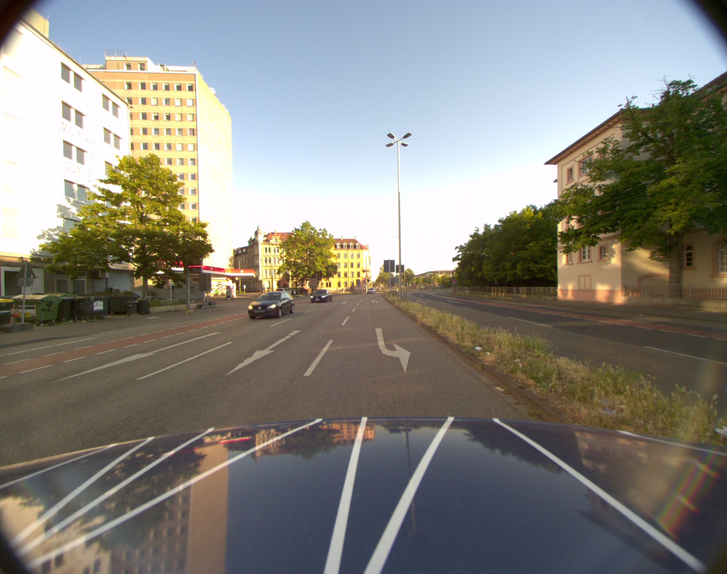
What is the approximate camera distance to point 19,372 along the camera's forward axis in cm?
586

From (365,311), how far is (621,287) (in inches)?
690

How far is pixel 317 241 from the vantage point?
55.2 m

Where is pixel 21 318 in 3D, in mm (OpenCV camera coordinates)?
(-16097, 1325, 11974)

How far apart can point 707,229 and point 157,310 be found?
32.9m

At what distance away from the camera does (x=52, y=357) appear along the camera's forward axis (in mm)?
7169

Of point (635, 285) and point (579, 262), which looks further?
point (579, 262)

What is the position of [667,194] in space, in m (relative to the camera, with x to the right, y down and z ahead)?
(14.09, -4.43, 11.90)

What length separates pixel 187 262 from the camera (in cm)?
1798

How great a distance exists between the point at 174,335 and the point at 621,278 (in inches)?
1032

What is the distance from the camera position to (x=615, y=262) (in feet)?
58.3

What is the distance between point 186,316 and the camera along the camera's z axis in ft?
57.8

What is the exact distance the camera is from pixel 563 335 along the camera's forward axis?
819 cm

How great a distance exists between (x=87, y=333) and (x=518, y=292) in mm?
36691

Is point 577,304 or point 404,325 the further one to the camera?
point 577,304

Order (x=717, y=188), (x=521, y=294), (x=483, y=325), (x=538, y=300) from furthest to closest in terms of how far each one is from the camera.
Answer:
(x=521, y=294)
(x=538, y=300)
(x=717, y=188)
(x=483, y=325)

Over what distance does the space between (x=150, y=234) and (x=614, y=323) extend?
989 inches

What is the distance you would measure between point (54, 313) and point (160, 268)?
7219mm

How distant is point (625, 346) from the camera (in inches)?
265

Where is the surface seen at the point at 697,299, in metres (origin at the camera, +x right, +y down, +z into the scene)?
(21.19, 0.59, 16.24)

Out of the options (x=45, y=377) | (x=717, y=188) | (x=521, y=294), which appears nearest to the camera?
(x=45, y=377)

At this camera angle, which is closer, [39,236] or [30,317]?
[30,317]

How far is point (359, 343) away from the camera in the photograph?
756cm
